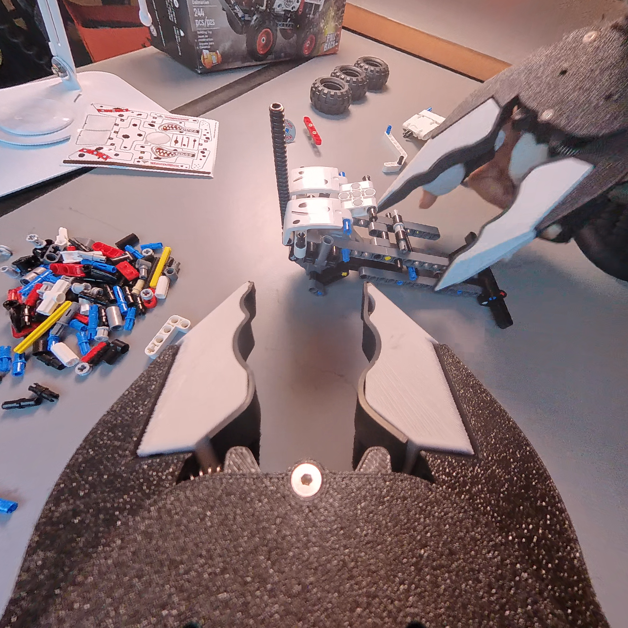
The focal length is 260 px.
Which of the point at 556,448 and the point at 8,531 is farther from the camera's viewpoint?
the point at 556,448

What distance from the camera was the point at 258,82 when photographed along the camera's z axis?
1.245 ft

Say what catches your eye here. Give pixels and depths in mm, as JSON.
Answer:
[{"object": "black ribbed hose", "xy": [279, 159], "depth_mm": 143}, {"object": "grey table", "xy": [543, 390], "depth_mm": 200}, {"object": "box", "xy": [245, 30], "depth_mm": 356}, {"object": "chassis", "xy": [360, 245], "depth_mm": 182}]

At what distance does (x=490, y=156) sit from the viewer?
20.4cm

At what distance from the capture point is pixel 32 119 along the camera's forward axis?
0.259 m

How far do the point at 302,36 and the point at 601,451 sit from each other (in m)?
0.609

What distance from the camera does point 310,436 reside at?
0.540ft

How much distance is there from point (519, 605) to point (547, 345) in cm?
24.7

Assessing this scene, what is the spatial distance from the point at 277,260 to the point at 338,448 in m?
0.153

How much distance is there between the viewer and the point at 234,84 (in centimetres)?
36.7

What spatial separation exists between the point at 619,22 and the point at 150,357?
333 millimetres

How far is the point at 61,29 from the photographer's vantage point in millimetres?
258

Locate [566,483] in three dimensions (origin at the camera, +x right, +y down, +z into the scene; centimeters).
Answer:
(16.3, 11.0, 17.0)

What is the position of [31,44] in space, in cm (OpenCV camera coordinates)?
(-112.1, -106.9, 104.5)

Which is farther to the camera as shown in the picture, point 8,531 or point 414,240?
point 414,240

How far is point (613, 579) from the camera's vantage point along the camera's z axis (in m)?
0.148

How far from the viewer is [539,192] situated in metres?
0.159

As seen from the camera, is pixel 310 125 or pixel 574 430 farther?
pixel 310 125
